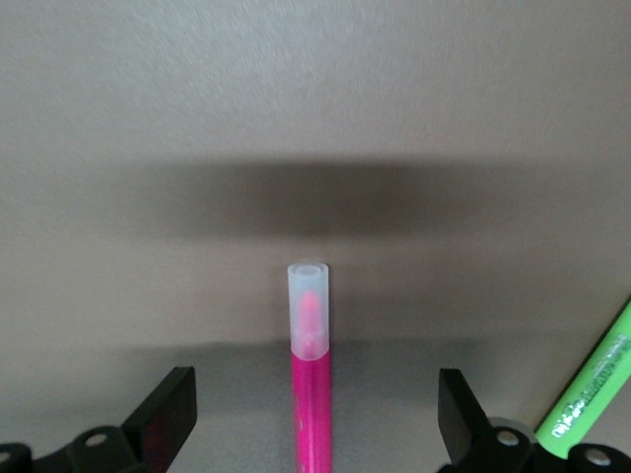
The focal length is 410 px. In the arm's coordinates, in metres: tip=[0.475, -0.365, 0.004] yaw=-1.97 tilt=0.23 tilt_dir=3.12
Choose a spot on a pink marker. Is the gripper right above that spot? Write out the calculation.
Pink marker: pixel (310, 382)
Where the gripper would land: (318, 374)
Offset right in the picture ≈ -0.003 m
Offset up in the picture ≈ -0.003 m
Picture right, in the arm's axes = (cos(yaw), sin(yaw)) = (cos(-1.97), sin(-1.97)) = (-0.389, -0.921)
Picture up, in the arm's axes = (-sin(yaw), cos(yaw)) = (0.921, -0.389)
Move = offset right · picture right + offset up · picture up = -0.003 · (-0.389, -0.921) + (-0.003) · (0.921, -0.389) = (-0.002, 0.004) m
Target = tip + move = (0.475, -0.365) + (-0.002, 0.004) = (0.473, -0.361) m
Length of the move = √((-0.002)² + 0.004²) = 0.004 m
Lined up (within 0.02 m)? 0.004 < 0.02, so yes
